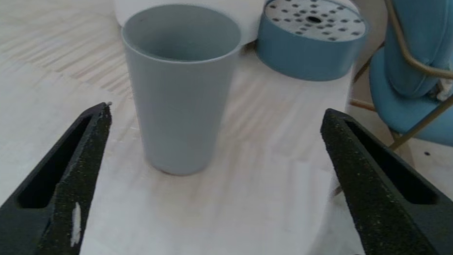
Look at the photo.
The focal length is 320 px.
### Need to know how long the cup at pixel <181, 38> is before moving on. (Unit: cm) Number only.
13.0

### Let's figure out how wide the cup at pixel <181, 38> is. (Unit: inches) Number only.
2.7

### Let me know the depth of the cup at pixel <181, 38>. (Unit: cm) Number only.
23.9

